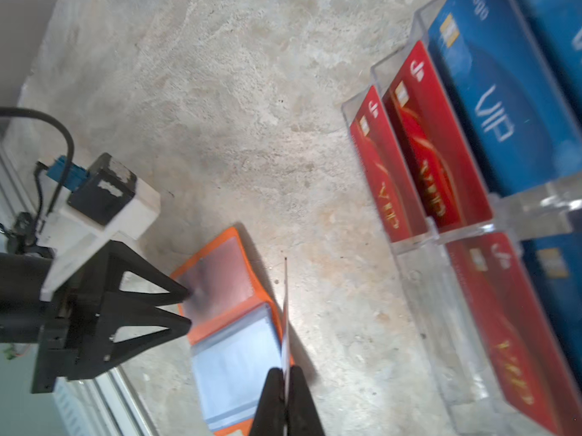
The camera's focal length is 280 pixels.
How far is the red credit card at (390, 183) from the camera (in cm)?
17.2
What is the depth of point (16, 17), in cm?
43.8
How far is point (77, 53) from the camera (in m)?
0.385
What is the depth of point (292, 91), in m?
0.243
